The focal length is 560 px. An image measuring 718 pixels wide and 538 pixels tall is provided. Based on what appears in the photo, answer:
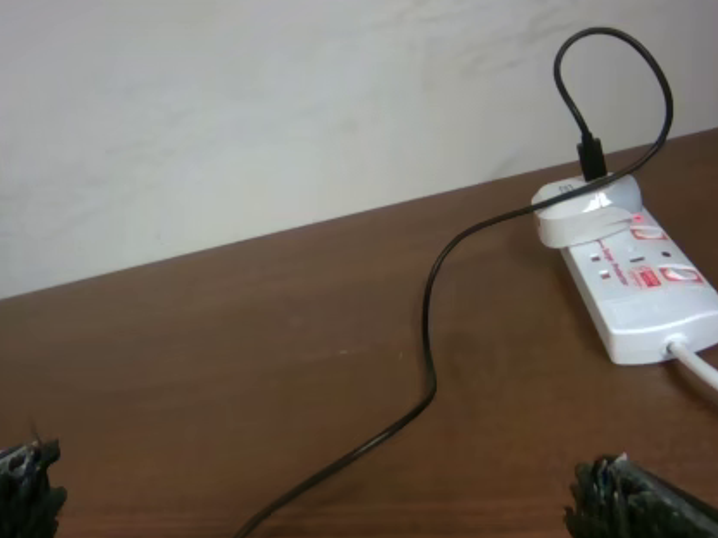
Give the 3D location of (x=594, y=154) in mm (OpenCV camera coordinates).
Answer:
(163, -80, 400)

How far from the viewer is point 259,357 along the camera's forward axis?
449 millimetres

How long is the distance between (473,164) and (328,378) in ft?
1.036

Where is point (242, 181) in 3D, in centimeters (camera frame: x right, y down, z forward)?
(-13.4, -10.0, 63.8)

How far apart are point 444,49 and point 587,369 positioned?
1.150ft

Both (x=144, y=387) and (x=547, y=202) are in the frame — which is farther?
(x=144, y=387)

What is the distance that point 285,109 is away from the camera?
59.3 cm

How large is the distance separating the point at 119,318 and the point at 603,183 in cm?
48.1

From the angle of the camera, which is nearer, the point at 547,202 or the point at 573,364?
the point at 573,364

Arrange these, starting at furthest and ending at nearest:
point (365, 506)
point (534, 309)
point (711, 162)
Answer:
1. point (711, 162)
2. point (534, 309)
3. point (365, 506)

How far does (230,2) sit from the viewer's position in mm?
544

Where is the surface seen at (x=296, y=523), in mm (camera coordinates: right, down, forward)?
(-34, 138, 301)

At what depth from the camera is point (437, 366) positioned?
0.381m

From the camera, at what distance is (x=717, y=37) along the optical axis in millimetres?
531

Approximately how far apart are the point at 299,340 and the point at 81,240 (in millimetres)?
401

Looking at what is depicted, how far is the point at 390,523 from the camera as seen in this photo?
286 millimetres

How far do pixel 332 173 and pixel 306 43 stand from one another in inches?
5.44

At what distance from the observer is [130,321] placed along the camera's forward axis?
57.4cm

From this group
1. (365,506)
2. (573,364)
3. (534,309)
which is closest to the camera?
(365,506)

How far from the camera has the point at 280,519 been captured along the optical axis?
0.306 meters

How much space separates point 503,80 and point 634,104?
13.1 centimetres

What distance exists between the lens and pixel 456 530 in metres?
0.274

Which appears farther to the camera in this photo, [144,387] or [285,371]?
[144,387]
